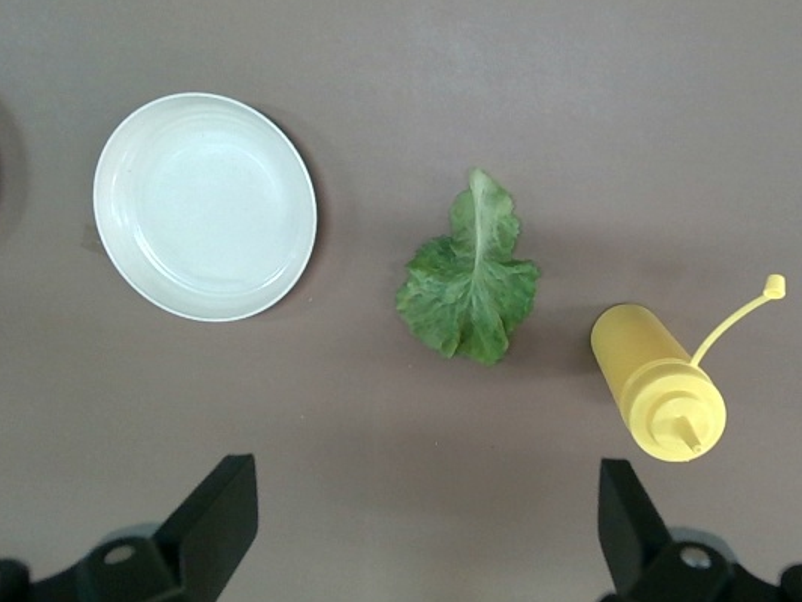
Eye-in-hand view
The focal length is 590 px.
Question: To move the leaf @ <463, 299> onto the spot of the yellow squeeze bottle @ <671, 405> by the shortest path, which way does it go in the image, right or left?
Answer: right

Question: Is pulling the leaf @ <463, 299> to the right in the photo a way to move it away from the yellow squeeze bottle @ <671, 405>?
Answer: no

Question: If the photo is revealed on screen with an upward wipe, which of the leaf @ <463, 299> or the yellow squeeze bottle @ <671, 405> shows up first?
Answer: the yellow squeeze bottle

